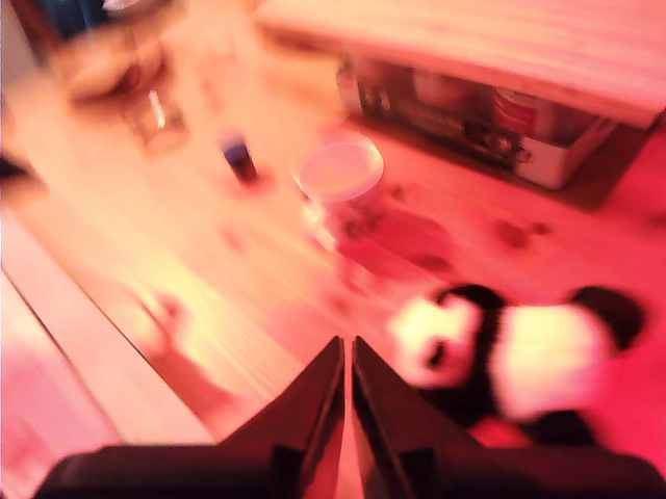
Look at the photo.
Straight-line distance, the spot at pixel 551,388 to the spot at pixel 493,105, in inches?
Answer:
11.6
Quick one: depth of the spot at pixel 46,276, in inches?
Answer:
21.5
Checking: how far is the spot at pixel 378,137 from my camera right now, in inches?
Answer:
23.6
